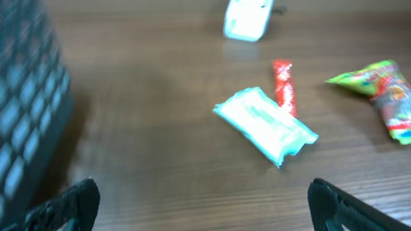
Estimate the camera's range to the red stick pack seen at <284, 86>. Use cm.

35.8 cm.

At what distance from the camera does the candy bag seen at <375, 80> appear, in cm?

34.4 cm.

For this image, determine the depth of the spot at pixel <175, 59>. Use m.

0.415 m.

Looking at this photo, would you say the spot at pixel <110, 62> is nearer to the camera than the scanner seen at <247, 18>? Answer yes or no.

Yes.

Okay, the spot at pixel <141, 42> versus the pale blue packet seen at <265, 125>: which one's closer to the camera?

The pale blue packet seen at <265, 125>.

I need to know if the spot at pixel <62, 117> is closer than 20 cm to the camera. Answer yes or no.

No.

